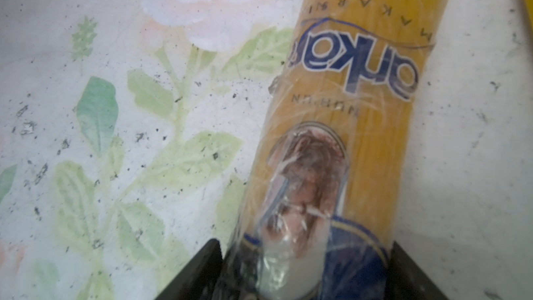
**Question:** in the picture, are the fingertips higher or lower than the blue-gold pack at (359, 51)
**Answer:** Lower

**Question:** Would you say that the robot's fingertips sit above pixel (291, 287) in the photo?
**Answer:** Yes

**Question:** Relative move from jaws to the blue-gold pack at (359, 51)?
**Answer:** Right: 2.3 centimeters, up: 7.3 centimeters, forward: 2.1 centimeters

